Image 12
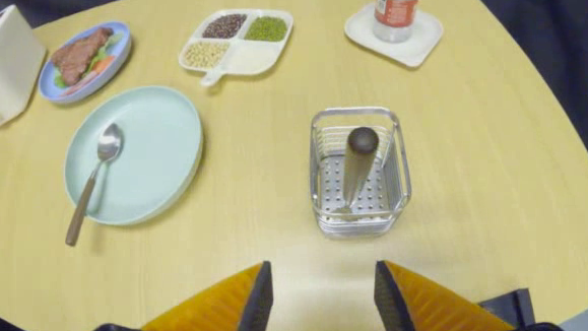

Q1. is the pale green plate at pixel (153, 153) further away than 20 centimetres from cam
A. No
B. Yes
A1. B. Yes

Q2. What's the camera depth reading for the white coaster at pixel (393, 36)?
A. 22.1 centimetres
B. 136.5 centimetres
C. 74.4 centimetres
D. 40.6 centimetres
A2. D. 40.6 centimetres

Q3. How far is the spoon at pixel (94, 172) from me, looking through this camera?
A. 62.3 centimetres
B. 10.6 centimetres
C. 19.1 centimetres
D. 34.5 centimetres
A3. D. 34.5 centimetres

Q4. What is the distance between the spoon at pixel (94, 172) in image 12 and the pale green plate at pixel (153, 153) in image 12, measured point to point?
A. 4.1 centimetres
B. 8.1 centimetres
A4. B. 8.1 centimetres

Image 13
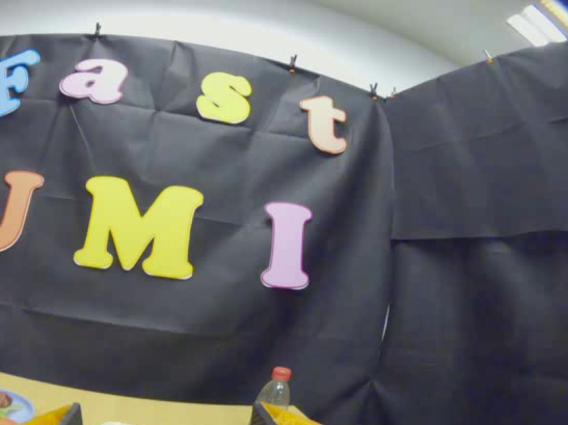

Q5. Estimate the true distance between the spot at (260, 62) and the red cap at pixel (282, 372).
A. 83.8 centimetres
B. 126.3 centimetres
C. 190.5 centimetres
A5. B. 126.3 centimetres

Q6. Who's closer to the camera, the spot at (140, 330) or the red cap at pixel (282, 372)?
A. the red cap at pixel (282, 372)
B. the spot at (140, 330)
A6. A. the red cap at pixel (282, 372)

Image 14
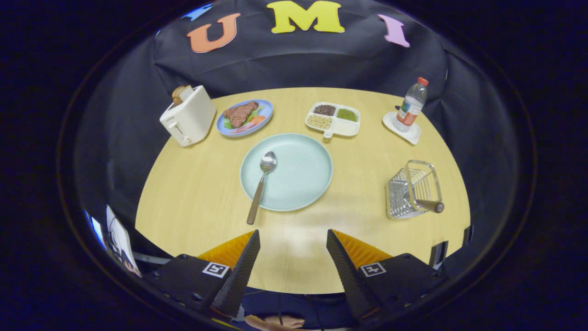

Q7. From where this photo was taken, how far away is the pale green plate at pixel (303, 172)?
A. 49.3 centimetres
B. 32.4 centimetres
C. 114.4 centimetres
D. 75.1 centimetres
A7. B. 32.4 centimetres

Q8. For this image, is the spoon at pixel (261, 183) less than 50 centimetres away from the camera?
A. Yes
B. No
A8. A. Yes

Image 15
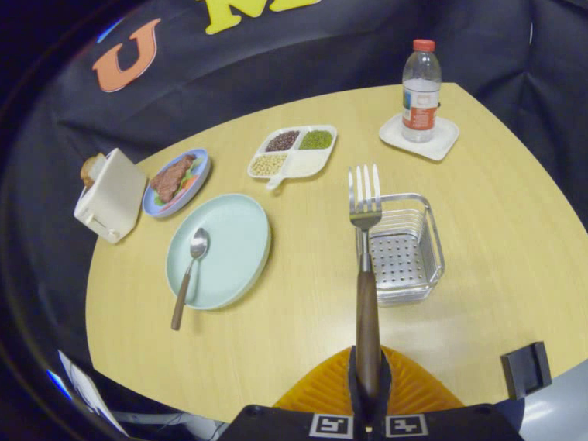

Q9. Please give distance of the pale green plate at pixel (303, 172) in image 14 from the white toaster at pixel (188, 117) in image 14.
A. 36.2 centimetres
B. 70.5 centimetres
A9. A. 36.2 centimetres

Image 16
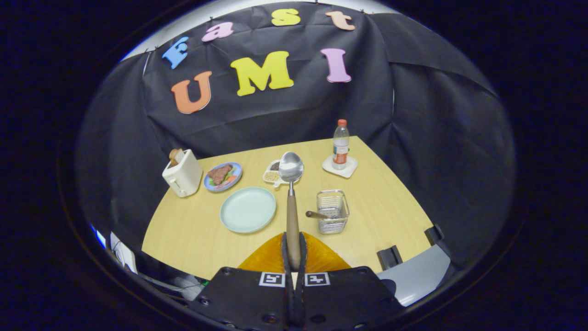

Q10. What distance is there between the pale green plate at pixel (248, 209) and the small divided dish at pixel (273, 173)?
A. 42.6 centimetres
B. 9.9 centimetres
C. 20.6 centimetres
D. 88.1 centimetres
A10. C. 20.6 centimetres

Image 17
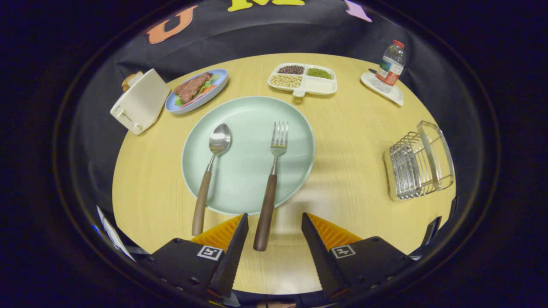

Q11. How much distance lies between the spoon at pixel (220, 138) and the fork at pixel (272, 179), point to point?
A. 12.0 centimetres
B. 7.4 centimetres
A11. A. 12.0 centimetres

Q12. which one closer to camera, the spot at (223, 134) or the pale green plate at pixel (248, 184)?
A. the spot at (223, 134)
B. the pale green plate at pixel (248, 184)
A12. B. the pale green plate at pixel (248, 184)

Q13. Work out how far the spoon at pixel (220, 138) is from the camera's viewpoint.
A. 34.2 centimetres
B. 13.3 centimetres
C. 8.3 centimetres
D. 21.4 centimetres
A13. D. 21.4 centimetres

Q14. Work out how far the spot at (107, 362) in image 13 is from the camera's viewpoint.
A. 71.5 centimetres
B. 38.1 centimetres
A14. A. 71.5 centimetres

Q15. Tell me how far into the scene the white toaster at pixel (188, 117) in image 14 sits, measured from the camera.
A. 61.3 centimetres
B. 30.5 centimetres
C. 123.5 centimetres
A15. B. 30.5 centimetres

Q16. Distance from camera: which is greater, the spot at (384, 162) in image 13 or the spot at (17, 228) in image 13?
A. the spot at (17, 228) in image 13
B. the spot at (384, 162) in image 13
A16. B. the spot at (384, 162) in image 13

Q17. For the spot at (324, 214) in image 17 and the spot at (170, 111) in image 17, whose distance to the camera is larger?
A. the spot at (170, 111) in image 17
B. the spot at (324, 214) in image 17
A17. A. the spot at (170, 111) in image 17

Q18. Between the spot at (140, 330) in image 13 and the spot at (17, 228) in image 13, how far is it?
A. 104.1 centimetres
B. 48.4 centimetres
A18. B. 48.4 centimetres

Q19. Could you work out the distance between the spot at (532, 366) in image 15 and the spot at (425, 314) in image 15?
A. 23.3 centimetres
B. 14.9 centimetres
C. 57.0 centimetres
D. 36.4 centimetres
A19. B. 14.9 centimetres

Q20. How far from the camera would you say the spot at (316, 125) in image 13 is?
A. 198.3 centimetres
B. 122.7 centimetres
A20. B. 122.7 centimetres

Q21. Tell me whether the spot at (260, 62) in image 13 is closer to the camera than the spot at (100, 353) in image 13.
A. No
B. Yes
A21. A. No

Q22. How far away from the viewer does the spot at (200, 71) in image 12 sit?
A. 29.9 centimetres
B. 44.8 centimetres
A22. B. 44.8 centimetres

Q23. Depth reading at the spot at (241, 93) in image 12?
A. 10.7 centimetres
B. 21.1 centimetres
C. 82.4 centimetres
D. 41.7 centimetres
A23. D. 41.7 centimetres

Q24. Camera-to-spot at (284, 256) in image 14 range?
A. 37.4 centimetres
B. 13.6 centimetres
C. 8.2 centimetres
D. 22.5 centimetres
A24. D. 22.5 centimetres

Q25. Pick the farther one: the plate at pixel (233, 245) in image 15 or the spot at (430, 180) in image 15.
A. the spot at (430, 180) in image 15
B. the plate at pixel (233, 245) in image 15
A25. B. the plate at pixel (233, 245) in image 15

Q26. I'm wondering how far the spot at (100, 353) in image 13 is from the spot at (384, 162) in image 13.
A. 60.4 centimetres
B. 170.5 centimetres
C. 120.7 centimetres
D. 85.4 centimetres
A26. C. 120.7 centimetres

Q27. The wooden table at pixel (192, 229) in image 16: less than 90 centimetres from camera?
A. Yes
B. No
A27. A. Yes

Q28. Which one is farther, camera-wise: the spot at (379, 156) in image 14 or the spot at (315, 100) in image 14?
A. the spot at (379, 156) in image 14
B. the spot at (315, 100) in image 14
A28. B. the spot at (315, 100) in image 14

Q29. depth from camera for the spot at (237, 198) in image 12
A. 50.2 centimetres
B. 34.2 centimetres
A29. B. 34.2 centimetres

